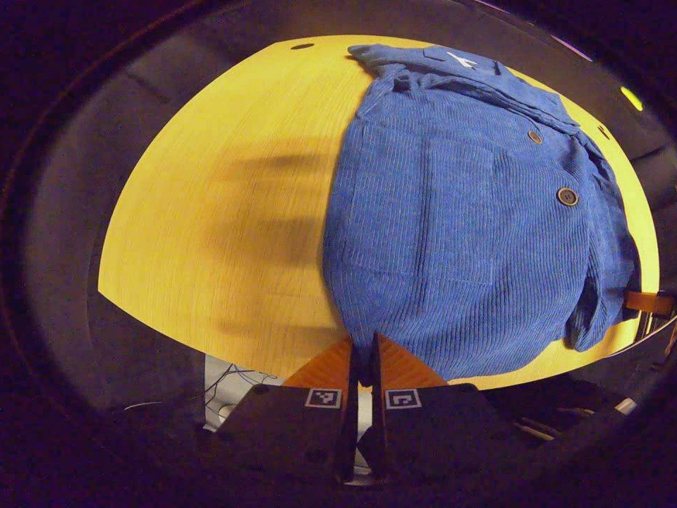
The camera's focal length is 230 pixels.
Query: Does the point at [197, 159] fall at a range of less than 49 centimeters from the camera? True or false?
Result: True
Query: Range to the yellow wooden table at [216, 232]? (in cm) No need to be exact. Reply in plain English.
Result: Relative to the camera, the yellow wooden table at [216, 232] sits at a depth of 18 centimeters.
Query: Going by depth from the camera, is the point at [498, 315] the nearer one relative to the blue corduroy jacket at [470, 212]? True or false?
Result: True
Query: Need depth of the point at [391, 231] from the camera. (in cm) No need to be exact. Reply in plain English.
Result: Relative to the camera, the point at [391, 231] sits at a depth of 16 centimeters.
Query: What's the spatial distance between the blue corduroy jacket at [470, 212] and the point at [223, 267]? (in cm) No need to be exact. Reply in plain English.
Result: The blue corduroy jacket at [470, 212] and the point at [223, 267] are 21 centimeters apart.
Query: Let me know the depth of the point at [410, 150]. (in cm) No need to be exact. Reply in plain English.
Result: Measured from the camera, the point at [410, 150] is 17 centimeters away.
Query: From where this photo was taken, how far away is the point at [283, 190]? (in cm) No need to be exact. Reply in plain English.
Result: Measured from the camera, the point at [283, 190] is 18 centimeters away.
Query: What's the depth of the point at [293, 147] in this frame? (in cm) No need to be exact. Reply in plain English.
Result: The depth of the point at [293, 147] is 19 centimeters.
